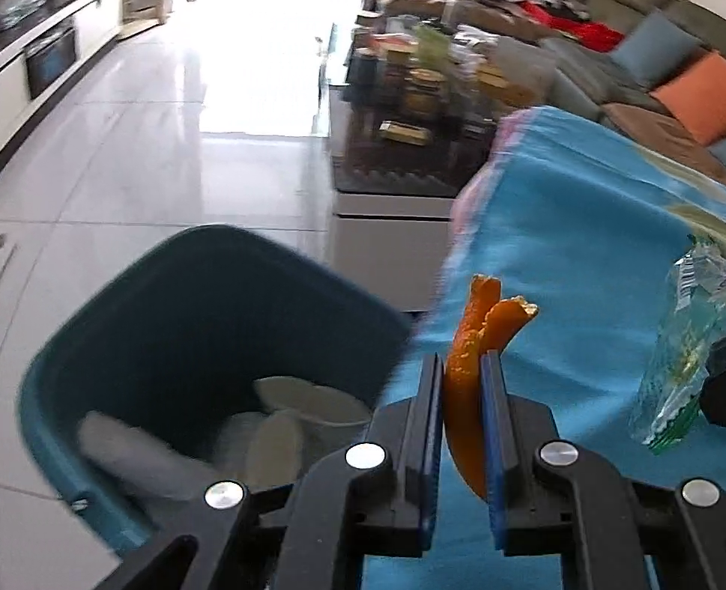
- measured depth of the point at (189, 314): 288 millimetres
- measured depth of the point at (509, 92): 1014 millimetres
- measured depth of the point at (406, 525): 67 millimetres
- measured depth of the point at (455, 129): 961 millimetres
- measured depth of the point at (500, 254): 231 millimetres
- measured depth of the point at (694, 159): 1249 millimetres
